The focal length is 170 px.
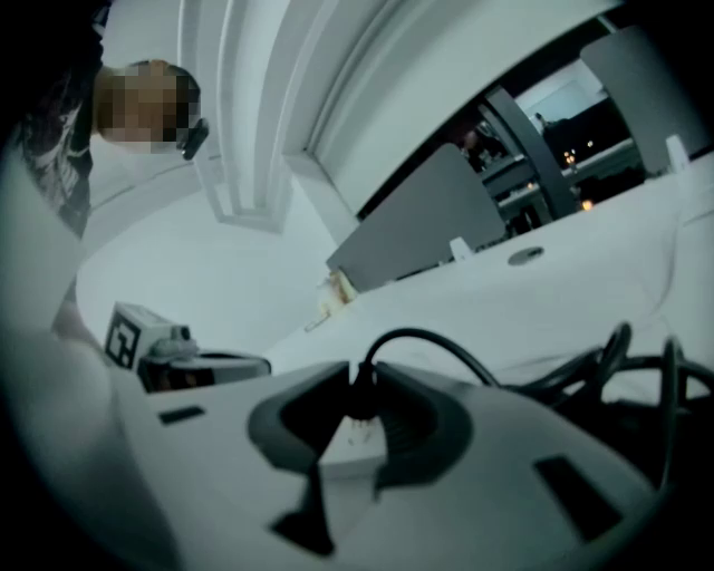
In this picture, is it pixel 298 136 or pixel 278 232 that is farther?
pixel 278 232

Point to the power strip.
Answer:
(347, 447)

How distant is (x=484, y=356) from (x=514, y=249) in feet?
0.87

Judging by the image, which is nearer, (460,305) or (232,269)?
(460,305)

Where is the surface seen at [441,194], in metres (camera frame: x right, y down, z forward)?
(0.190, -0.212, 0.355)

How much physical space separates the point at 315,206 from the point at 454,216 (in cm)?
81.2

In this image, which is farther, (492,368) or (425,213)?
(425,213)

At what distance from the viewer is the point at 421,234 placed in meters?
0.45

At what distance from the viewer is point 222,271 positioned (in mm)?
1226

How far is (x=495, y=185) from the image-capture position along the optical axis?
0.48m

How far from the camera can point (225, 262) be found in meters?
1.26

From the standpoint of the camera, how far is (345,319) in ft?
1.87

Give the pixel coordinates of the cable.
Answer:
(447,342)

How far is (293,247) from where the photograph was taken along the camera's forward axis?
1.49 m

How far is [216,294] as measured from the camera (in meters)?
1.16

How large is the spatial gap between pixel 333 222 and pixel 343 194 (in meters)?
0.22

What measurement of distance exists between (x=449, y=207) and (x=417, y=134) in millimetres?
441

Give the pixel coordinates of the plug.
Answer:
[359,406]

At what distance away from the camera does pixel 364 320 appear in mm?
439

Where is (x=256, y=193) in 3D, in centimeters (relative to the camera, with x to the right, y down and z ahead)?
(-101.0, -85.0, 133.7)
